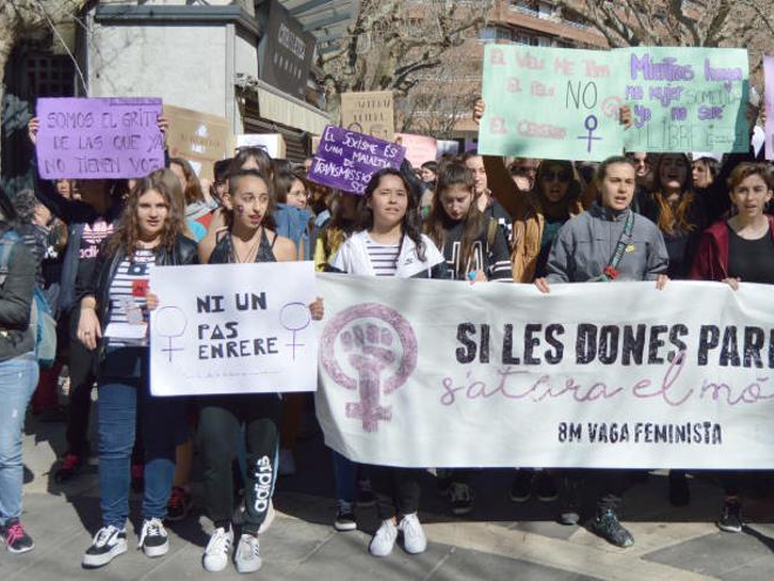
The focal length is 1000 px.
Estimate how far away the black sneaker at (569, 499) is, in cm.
529.7
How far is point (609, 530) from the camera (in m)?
4.96
